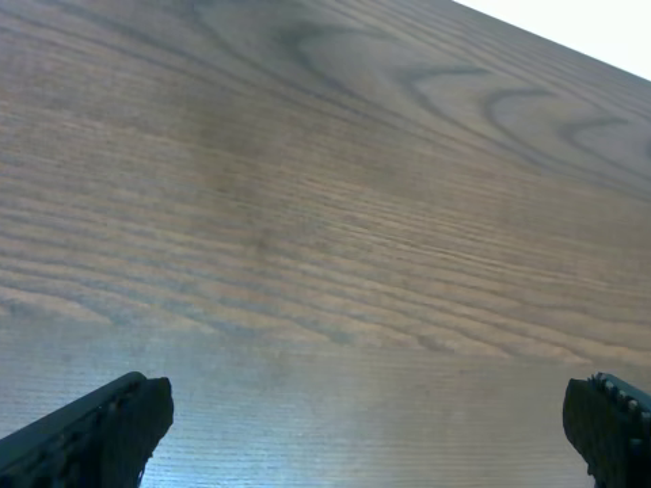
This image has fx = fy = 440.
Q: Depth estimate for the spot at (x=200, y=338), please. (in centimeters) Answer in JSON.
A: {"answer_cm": 33.8}
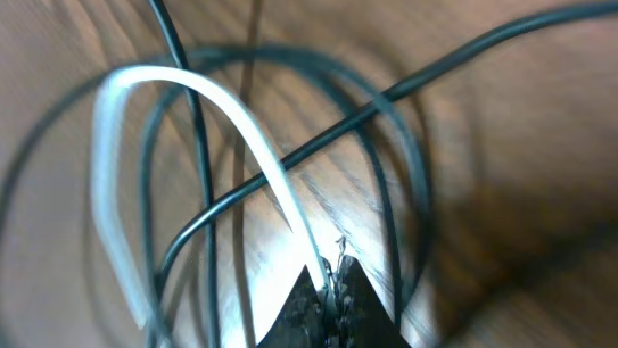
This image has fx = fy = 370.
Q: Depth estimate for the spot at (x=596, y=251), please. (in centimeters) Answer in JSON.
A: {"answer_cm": 10.0}
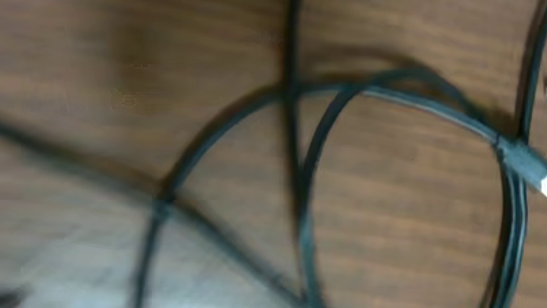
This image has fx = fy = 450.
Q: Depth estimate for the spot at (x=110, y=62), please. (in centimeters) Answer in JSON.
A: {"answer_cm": 15.5}
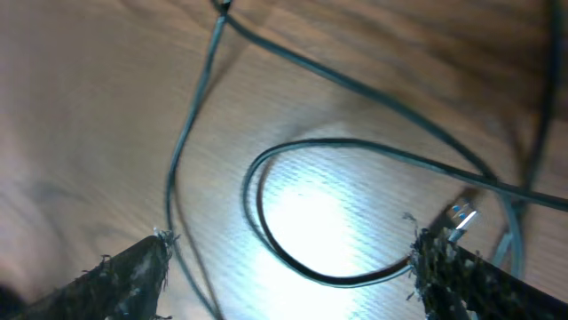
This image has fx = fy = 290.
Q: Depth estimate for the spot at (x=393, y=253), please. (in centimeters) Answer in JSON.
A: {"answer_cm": 17.4}
